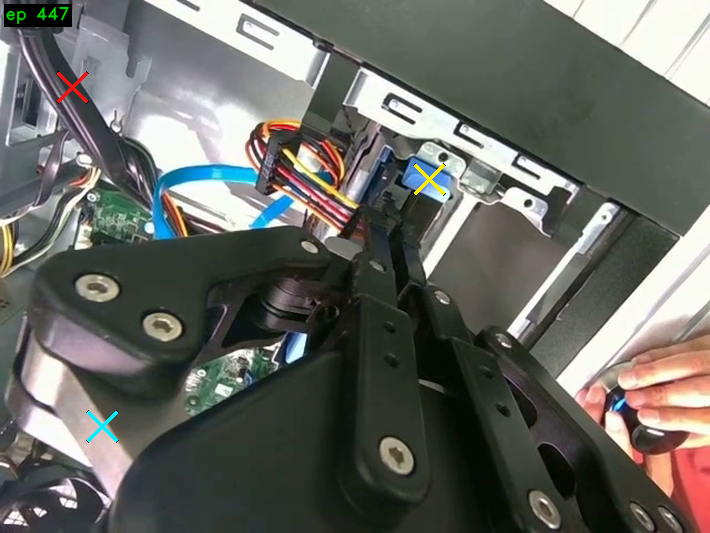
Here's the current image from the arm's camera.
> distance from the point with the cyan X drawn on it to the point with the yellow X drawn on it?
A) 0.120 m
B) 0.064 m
A
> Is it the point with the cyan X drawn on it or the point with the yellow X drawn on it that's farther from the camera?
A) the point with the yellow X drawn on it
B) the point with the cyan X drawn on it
A
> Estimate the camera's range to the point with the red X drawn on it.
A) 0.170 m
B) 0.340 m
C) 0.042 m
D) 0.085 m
A
